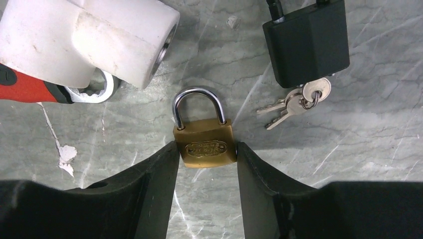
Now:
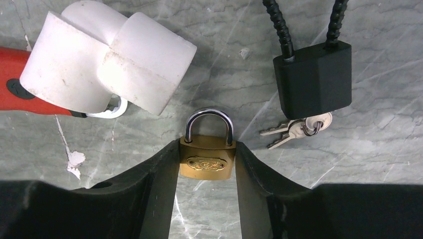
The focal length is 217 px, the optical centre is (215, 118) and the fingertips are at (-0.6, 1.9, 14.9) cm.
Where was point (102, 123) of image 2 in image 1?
[91, 112]
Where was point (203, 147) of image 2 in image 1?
[198, 131]
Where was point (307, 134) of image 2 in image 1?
[305, 108]
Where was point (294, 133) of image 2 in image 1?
[292, 109]
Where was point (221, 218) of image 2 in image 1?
[223, 212]
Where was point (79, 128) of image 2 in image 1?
[67, 119]
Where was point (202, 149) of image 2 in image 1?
[197, 133]
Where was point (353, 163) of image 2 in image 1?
[358, 140]
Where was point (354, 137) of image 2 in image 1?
[357, 110]
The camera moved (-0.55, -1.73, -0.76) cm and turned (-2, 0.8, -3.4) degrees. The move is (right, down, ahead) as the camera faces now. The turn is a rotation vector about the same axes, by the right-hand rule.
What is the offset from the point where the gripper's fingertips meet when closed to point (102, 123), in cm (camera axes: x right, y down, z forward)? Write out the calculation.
Match in image 1: (91, 112)
Lens distortion: small
With the camera's turn undone = (91, 112) rotated by (2, -0.8, 3.4) degrees = (87, 97)
Disparity in y = 97 - 123 = -26 px
Pixels from centre = 97 - 118 = -21 px
Depth = (focal length * move down - pixels from centre * move ahead) / disparity = (217 * (-1.73) - (-21) * (-0.76)) / (-26) = (-375.41 - 15.96) / (-26) = -391.37 / (-26) = 15.1 cm
Right of the camera = (x - centre x) * depth / focal length = (102 - 215) * 15.1 / 217 = -7.9 cm
Down from the camera = (y - centre y) * depth / focal length = (123 - 118) * 15.1 / 217 = 0.3 cm
Offset = (right, down, depth) - fingertips = (-7.9, 0.3, 15.1) - (-0.6, 1.9, 14.9) = (-7.3, -1.6, 0.2) cm
Between the fingers? no
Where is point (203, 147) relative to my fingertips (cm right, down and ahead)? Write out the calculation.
Match in image 1: (198, 131)
Lens distortion: small
With the camera's turn undone = (198, 131) rotated by (2, -0.8, 3.4) degrees = (194, 122)
Disparity in y = 122 - 147 = -25 px
Pixels from centre = 122 - 118 = 4 px
Depth = (focal length * move down - pixels from centre * move ahead) / disparity = (217 * (-1.73) - 4 * (-0.76)) / (-25) = (-375.41 - (-3.04)) / (-25) = -372.37 / (-25) = 14.9 cm
Right of the camera = (x - centre x) * depth / focal length = (203 - 215) * 14.9 / 217 = -0.8 cm
Down from the camera = (y - centre y) * depth / focal length = (147 - 118) * 14.9 / 217 = 2.0 cm
Offset = (right, down, depth) - fingertips = (-0.8, 2.0, 14.9) - (-0.6, 1.9, 14.9) = (-0.2, 0.1, 0.0) cm
Between the fingers? yes
